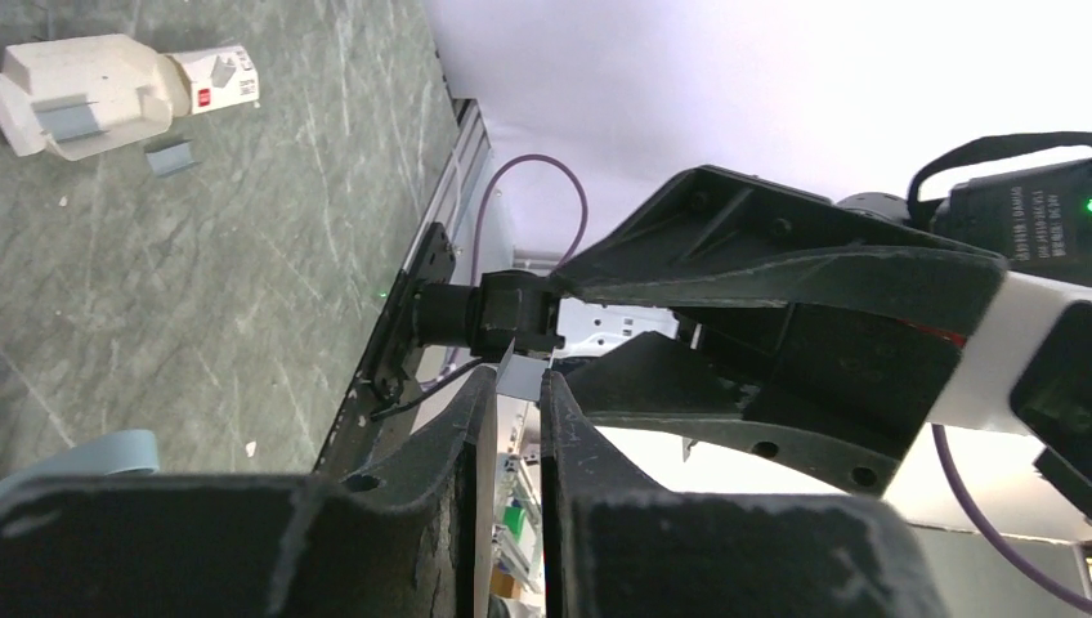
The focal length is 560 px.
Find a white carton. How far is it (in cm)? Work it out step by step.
Position in the image: (218, 70)
Endpoints: (209, 48), (218, 108)
Span in the image = √((218 − 209)² + (108 − 48)²) = 61 px
Physical span ≈ 2.9 cm
Depth = focal length × physical span / span in the image = 560 × 2.9 / 61 = 26.6 cm
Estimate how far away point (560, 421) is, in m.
0.102
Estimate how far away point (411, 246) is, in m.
0.557
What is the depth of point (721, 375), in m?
0.202
